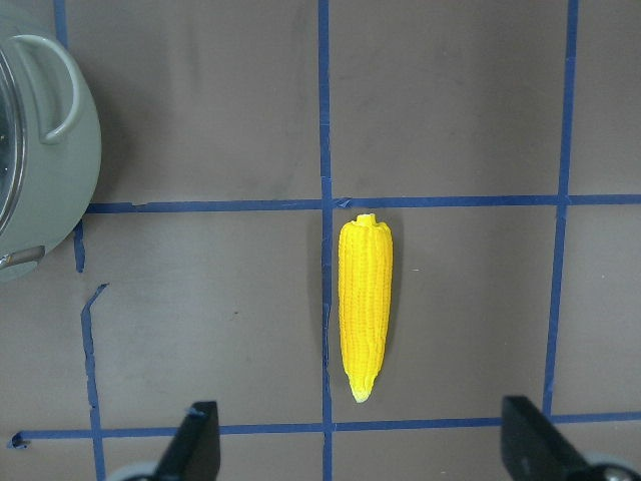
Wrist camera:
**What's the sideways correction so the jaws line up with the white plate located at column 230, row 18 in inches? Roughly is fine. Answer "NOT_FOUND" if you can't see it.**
NOT_FOUND

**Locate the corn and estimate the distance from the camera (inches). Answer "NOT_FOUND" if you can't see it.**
column 366, row 306, 17 in

